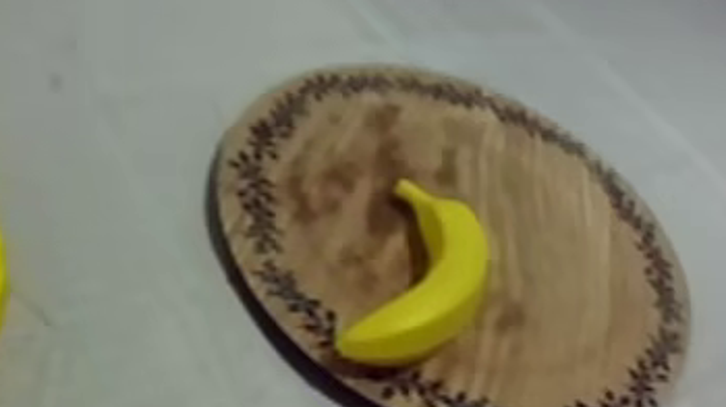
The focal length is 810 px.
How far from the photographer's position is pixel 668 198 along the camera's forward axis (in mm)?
565

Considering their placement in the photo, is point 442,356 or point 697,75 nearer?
point 442,356

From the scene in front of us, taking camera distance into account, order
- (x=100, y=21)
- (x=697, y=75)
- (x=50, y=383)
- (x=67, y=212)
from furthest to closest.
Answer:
(x=697, y=75)
(x=100, y=21)
(x=67, y=212)
(x=50, y=383)

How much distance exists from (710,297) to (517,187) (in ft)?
0.490

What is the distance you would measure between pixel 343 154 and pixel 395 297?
0.113 m

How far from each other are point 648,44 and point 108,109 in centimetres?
52.4

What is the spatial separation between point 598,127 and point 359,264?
0.917 ft

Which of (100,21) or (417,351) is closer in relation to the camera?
(417,351)

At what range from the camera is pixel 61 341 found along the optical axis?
13.77 inches

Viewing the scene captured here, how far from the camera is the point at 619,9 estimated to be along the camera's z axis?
794mm

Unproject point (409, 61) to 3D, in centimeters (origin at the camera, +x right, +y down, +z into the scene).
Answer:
(3.6, -10.7, 60.2)

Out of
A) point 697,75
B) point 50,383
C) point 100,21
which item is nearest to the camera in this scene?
point 50,383

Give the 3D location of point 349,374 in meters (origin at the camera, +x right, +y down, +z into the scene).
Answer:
(-0.005, 0.077, 0.357)

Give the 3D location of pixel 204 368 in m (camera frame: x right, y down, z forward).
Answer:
(-0.073, 0.076, 0.361)

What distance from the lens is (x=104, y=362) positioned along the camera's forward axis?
349 mm

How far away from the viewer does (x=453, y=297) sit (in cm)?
38.0

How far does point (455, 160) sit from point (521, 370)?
162mm

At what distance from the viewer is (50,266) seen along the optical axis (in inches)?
14.99

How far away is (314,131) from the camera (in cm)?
48.9

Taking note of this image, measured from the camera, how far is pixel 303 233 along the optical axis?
0.427m

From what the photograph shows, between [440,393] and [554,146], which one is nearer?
[440,393]

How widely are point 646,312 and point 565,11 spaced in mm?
385

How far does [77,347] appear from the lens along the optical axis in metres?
0.350
